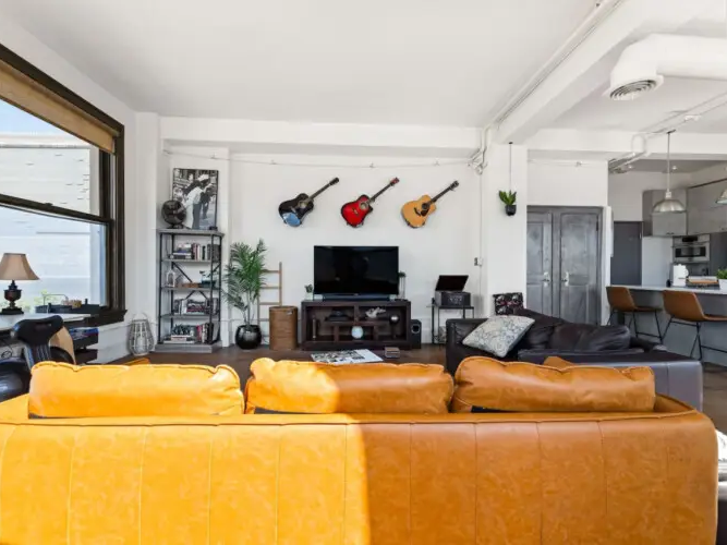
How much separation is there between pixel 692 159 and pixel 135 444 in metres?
7.45

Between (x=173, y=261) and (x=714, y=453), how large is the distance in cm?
519

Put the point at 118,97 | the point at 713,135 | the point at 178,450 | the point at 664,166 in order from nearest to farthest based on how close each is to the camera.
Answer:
1. the point at 178,450
2. the point at 118,97
3. the point at 713,135
4. the point at 664,166

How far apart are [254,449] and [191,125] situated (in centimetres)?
493

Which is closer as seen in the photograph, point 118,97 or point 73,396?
point 73,396

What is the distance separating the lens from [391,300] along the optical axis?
5.38 m

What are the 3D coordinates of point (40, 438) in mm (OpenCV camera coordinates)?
(-835, 430, 1037)

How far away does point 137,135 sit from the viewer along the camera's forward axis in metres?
4.88

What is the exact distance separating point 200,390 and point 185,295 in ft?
15.2

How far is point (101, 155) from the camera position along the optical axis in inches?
175

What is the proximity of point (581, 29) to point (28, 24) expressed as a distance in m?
4.31

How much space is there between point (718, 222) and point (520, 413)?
24.6 ft

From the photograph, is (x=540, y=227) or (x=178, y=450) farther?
(x=540, y=227)

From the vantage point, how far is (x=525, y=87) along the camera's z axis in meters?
4.06

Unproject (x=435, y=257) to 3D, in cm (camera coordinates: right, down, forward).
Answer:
(103, -21, 581)

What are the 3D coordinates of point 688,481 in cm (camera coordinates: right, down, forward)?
(89, 57, 112)

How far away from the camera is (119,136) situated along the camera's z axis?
4.53 m

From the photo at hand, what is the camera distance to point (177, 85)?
411 cm

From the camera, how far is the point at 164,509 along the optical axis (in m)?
1.03

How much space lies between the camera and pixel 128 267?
4723mm

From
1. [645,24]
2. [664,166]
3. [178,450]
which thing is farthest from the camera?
[664,166]

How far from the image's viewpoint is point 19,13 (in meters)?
3.04
